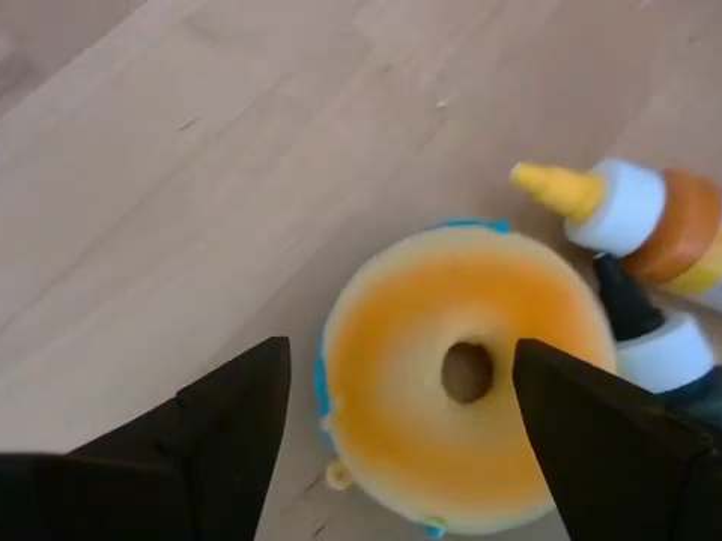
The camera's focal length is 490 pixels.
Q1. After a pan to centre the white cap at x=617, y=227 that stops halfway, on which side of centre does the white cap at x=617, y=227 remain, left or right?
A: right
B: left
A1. A

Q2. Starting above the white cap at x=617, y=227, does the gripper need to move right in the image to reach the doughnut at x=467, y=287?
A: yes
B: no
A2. B

